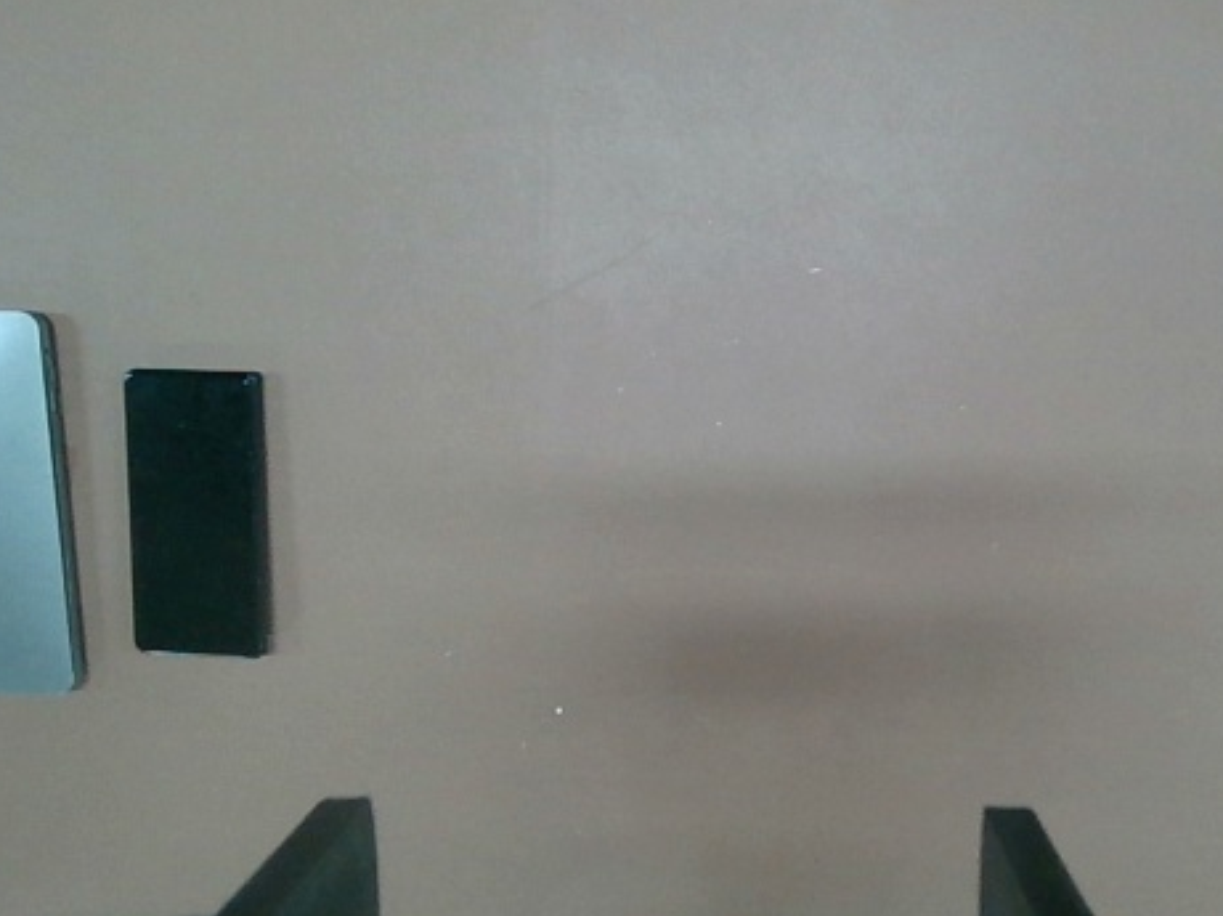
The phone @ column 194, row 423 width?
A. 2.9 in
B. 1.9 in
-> A
